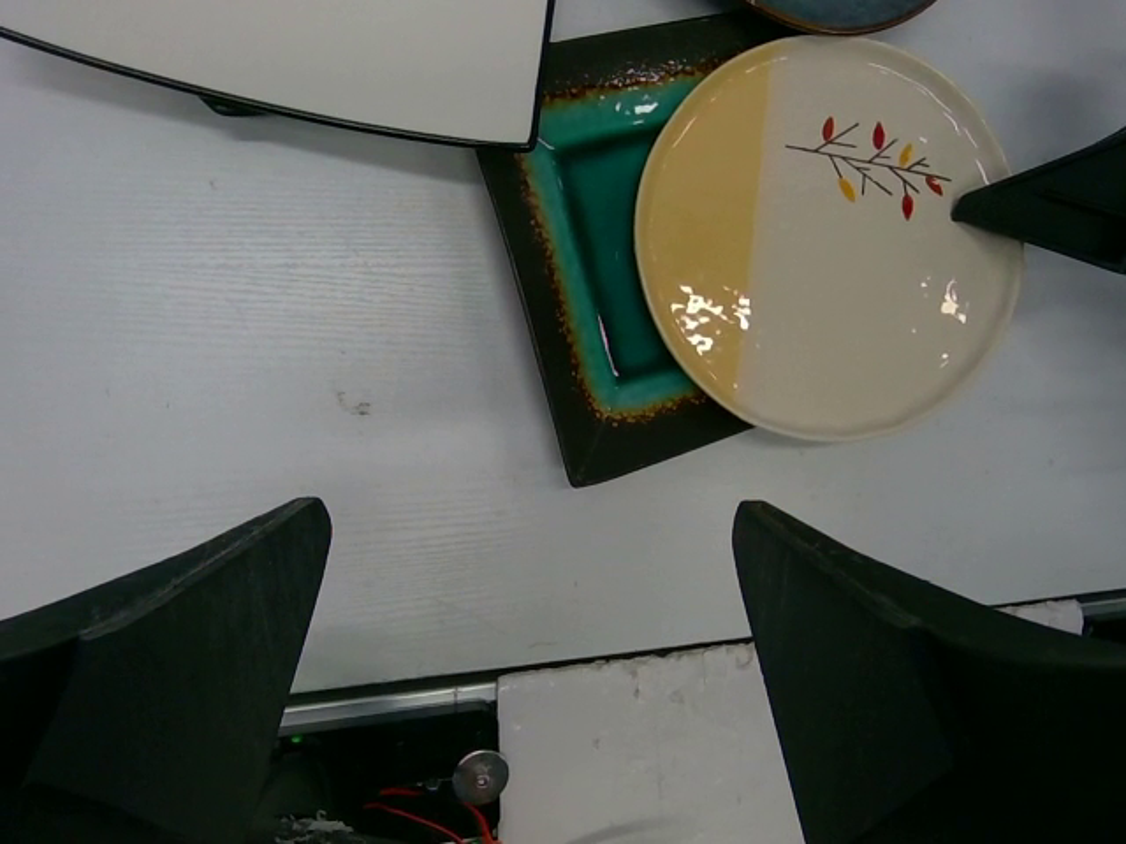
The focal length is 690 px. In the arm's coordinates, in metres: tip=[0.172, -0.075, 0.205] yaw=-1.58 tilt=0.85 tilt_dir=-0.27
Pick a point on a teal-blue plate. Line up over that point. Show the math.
Teal-blue plate: at (627, 412)
Spot straight below the gripper: (428, 440)
Offset right in the image ~ 0.095 m
Offset up in the image ~ 0.015 m
Image right, in the arm's axes = (cos(yaw), sin(yaw)) = (cos(-1.58), sin(-1.58)) = (-0.009, -1.000)
Image up, in the arm's axes = (-sin(yaw), cos(yaw)) = (1.000, -0.009)
Move = offset right * image right + offset up * image up = 0.095 * (-0.009, -1.000) + 0.015 * (1.000, -0.009) = (0.014, -0.095) m
Goal = tip + move = (0.172, -0.075) + (0.014, -0.095) = (0.186, -0.170) m
Length of the move = sqrt(0.014**2 + (-0.095)**2) = 0.096 m
Lined up already (within 0.02 m)? 0.096 >= 0.02, so no
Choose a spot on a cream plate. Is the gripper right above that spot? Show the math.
Cream plate: at (818, 294)
Spot straight below the gripper: (428, 440)
Offset right in the image ~ 0.195 m
Offset up in the image ~ 0.076 m
Image right, in the arm's axes = (cos(yaw), sin(yaw)) = (cos(-1.58), sin(-1.58)) = (-0.009, -1.000)
Image up, in the arm's axes = (-sin(yaw), cos(yaw)) = (1.000, -0.009)
Move = offset right * image right + offset up * image up = 0.195 * (-0.009, -1.000) + 0.076 * (1.000, -0.009) = (0.074, -0.196) m
Goal = tip + move = (0.172, -0.075) + (0.074, -0.196) = (0.246, -0.271) m
Length of the move = sqrt(0.074**2 + (-0.196)**2) = 0.210 m
Lined up (within 0.02 m)? 0.210 >= 0.02, so no
